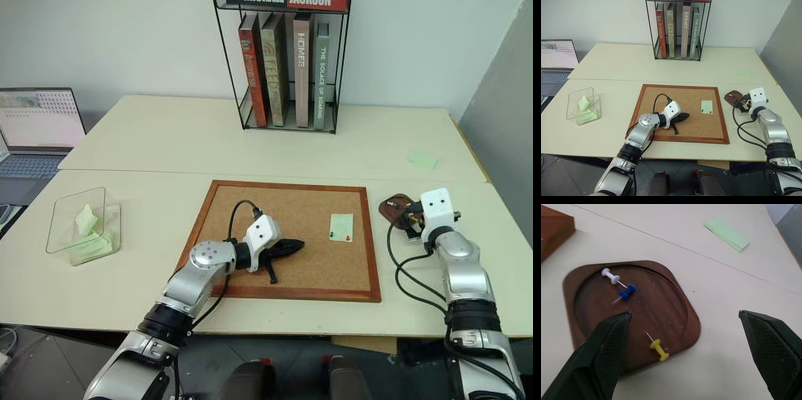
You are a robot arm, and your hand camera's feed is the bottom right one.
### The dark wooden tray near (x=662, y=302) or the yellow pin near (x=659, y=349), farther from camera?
dark wooden tray

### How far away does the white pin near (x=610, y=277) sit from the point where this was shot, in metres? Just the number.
0.140

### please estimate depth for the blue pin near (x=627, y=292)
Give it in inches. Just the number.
5.5

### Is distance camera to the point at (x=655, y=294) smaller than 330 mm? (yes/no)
yes

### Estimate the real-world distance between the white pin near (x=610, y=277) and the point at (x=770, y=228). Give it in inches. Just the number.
17.8

